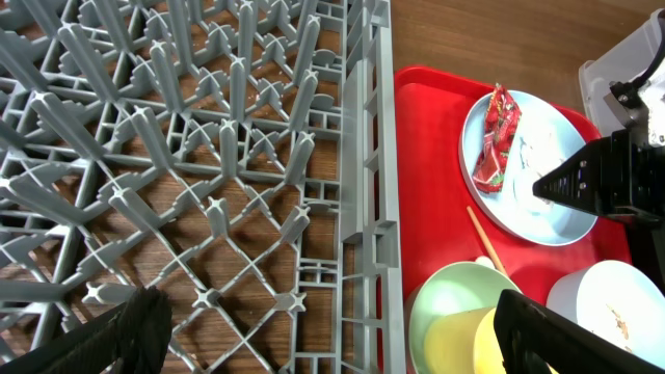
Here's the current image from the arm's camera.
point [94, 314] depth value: 23.7 centimeters
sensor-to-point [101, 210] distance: 25.6 centimeters
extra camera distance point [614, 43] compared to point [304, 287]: 25.0 centimeters
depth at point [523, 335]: 8.1 centimeters
